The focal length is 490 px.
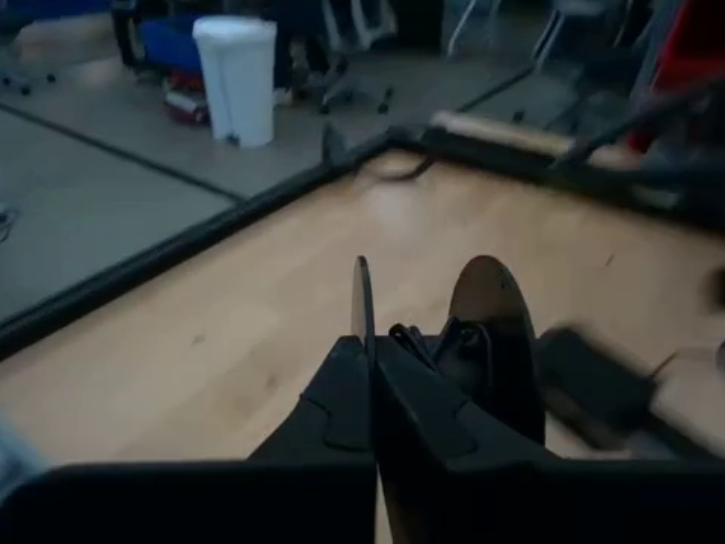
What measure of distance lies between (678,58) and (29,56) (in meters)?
5.183

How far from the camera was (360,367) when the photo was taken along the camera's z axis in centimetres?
8.8

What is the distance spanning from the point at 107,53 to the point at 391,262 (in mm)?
5482

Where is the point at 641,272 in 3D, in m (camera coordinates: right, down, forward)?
(0.250, 0.001, 0.455)

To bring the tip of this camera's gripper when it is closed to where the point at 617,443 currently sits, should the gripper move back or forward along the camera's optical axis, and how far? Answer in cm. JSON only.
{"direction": "forward", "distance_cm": 3.2}

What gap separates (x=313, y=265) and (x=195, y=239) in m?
0.114

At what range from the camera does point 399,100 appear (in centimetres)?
343.7

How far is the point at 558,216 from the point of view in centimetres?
53.8

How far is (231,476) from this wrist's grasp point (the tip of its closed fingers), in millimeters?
76

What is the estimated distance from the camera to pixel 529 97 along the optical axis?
11.780ft

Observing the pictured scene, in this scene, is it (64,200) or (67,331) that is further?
(64,200)

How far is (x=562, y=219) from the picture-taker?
53.5 cm

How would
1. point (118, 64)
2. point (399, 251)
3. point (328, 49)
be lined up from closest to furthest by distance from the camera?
1. point (399, 251)
2. point (328, 49)
3. point (118, 64)

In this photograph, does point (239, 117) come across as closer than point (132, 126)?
Yes

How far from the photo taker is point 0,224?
2.072 m

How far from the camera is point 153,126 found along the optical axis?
316.3 centimetres

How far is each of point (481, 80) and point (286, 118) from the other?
1.613m

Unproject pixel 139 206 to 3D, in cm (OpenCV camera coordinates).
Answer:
(-105.5, -31.1, 224.2)

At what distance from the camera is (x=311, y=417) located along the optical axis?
0.069m

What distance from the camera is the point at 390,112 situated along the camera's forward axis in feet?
10.725

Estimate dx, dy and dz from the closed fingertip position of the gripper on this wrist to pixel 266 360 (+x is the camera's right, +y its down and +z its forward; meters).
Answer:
(-0.072, 0.043, 0.236)

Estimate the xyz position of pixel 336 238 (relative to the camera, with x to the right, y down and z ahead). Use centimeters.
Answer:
(-2.7, -3.4, 48.7)

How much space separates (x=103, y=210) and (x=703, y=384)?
2383mm

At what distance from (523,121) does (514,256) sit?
299.0cm

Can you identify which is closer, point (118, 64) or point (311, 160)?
point (311, 160)

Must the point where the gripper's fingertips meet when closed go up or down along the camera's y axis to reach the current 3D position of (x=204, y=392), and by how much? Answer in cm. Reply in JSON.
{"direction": "down", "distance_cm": 6.0}

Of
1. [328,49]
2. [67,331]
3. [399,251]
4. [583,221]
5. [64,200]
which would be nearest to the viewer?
[67,331]
